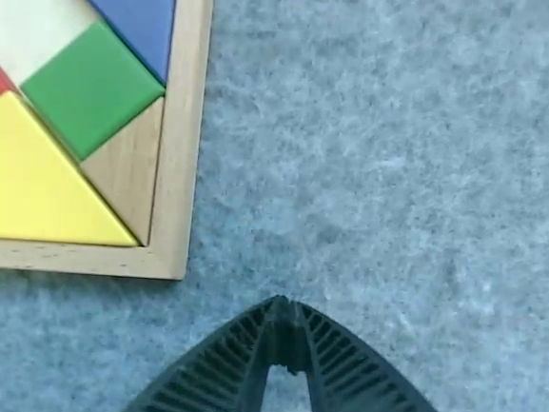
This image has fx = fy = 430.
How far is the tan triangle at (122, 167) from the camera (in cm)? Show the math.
Real span ≈ 2.3 cm
Opposite edges: (82, 163), (155, 171)
Span in the image = √((155 - 82)² + (171 - 163)²) = 73 px
Distance from the camera = focal length × real span / span in the image = 430 × 2.3 / 73 = 13.5 cm
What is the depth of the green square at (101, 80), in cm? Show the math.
Real span ≈ 3.5 cm
Opposite edges: (49, 125), (132, 55)
Span in the image = √((132 - 49)² + (125 - 55)²) = 109 px
Distance from the camera = focal length × real span / span in the image = 430 × 3.5 / 109 = 13.8 cm
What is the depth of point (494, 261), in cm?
13.5
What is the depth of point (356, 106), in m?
0.14
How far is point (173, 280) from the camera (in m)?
0.14
